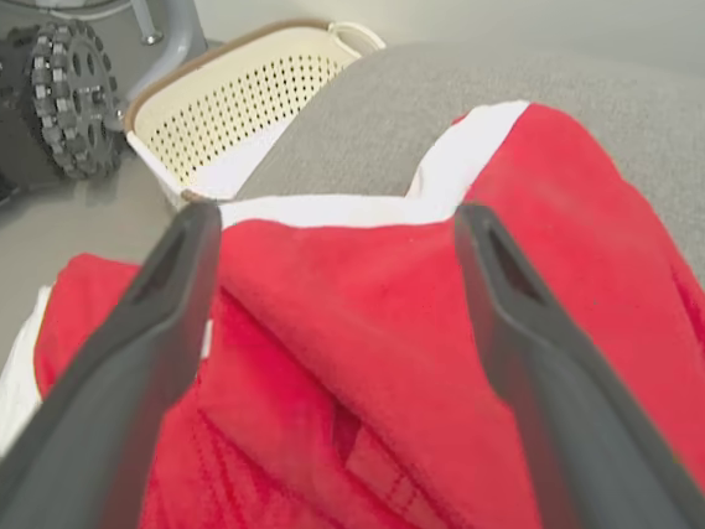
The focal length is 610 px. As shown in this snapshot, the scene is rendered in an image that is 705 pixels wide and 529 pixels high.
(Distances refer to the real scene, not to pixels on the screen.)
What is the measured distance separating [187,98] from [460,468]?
658mm

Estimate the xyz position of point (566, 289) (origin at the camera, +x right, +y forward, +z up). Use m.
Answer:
(0.068, 0.195, -0.008)

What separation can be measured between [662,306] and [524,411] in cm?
13.6

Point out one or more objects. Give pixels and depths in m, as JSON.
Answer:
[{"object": "cream perforated laundry basket", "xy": [238, 109], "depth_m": 0.727}, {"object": "studded wheel", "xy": [67, 99], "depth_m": 0.699}]

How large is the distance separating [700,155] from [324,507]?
0.865 ft

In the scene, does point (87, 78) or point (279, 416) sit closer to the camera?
point (279, 416)

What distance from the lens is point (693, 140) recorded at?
0.311 meters

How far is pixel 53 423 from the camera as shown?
0.068m

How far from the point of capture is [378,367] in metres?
0.152

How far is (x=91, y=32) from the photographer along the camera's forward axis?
787 millimetres

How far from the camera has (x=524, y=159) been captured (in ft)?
0.817

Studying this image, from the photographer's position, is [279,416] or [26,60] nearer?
[279,416]

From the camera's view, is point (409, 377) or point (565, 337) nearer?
point (565, 337)

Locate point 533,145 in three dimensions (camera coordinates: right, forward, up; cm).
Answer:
(7.8, 25.6, 5.1)

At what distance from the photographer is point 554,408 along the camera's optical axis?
0.072m

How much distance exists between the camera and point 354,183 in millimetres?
319

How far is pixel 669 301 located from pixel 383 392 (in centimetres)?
10.5

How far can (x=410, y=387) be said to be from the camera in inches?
5.89
